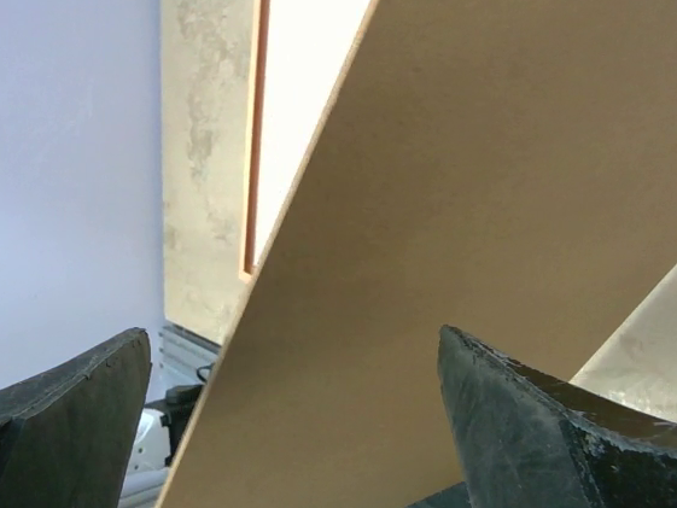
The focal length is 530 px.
Query: Estimate depth: the surface at (54, 457). Use meters.
Result: 0.087
Query: I'd like to know which is nearer the camera: the surface at (642, 124) or the surface at (544, 63).
Result: surface at (544, 63)
Query: Length of the straight line joining the surface at (544, 63) and the surface at (54, 457), in meters?
Result: 0.151
Query: Is the surface at (257, 117) at less than 0.4 metres from the camera? (Y/N)
Result: N
